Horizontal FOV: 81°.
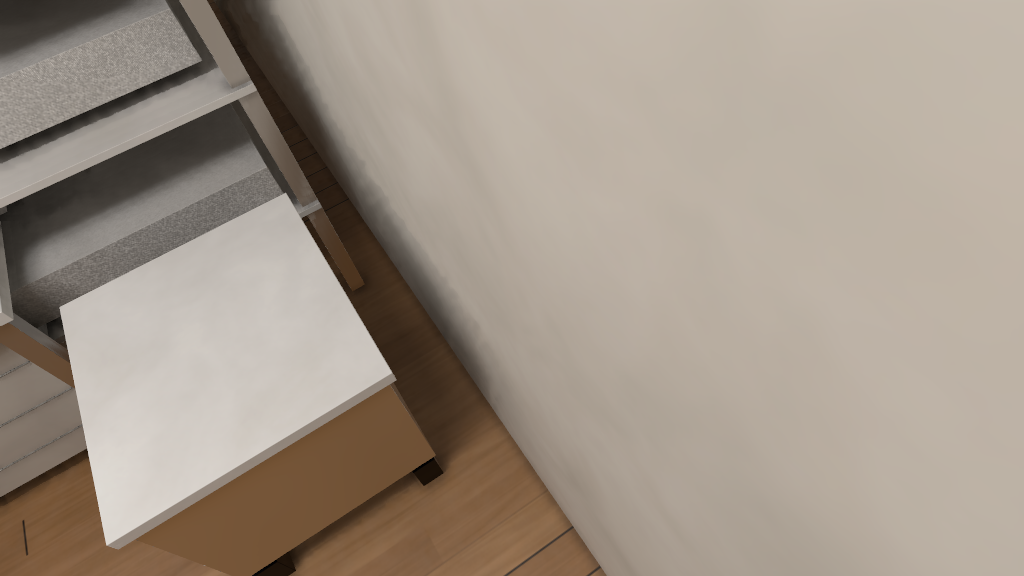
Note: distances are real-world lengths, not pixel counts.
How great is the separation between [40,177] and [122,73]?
35.1cm

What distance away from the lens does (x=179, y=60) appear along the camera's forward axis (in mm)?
1705

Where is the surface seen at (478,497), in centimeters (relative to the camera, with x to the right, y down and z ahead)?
(-11.1, 69.3, 200.3)

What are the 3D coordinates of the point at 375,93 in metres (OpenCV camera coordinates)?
(-0.246, -0.351, 1.091)

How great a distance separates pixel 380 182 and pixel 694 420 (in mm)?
1257

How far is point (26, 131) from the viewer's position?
5.304 feet

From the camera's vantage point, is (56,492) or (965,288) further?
(56,492)

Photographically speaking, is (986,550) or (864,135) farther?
(986,550)

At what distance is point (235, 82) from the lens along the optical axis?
5.675ft

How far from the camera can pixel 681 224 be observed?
422 millimetres

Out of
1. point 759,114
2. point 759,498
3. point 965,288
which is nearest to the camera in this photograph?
point 965,288

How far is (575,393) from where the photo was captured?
95.6 centimetres

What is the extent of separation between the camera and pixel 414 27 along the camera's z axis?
2.314 feet

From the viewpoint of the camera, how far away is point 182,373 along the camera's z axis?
151.3cm

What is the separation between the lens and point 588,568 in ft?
6.03

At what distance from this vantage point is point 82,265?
1.84 m

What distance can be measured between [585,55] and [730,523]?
509 mm

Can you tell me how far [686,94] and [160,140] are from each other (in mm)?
2247

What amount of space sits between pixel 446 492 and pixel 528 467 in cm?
28.6

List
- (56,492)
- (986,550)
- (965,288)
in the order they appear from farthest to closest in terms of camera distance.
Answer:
(56,492), (986,550), (965,288)

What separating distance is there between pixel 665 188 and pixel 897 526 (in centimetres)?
26.3

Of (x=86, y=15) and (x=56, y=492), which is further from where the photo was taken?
(x=56, y=492)

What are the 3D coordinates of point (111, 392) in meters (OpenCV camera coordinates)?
(-0.997, 0.260, 1.507)
